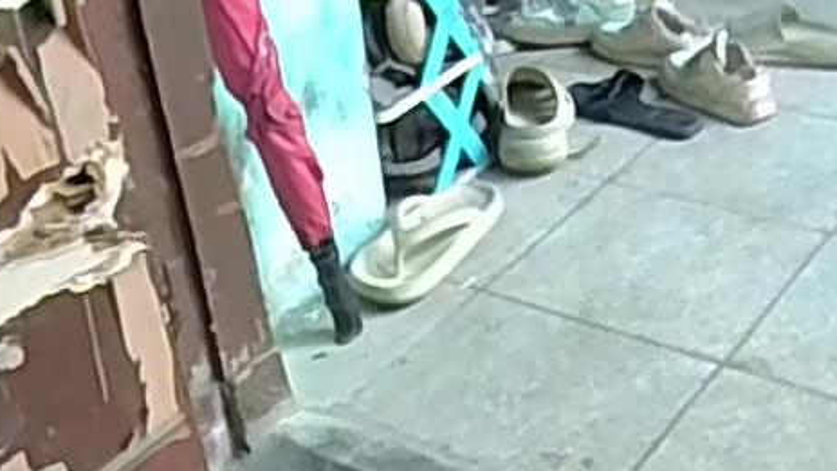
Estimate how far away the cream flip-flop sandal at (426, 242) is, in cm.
148.8
